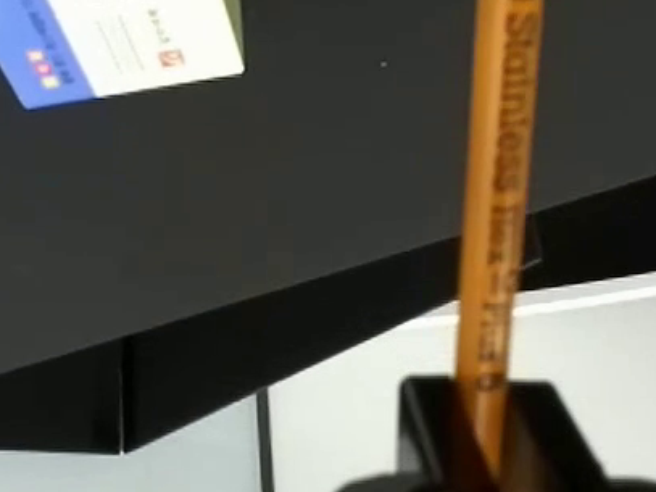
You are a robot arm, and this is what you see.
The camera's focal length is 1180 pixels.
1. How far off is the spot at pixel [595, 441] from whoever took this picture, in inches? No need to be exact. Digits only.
50
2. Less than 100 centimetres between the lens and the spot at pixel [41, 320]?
Yes
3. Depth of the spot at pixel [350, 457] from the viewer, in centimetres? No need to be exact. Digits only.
118
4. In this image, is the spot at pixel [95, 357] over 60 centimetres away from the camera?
Yes
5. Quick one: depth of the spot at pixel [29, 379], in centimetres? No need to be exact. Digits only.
107
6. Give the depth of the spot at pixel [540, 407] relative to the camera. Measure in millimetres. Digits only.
159
